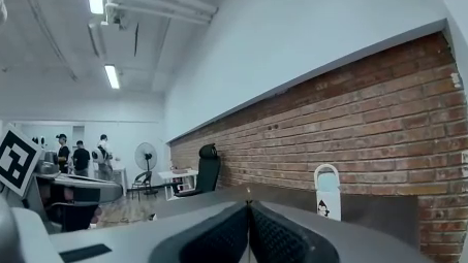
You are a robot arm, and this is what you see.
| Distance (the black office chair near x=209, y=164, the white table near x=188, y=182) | 74.4 centimetres |
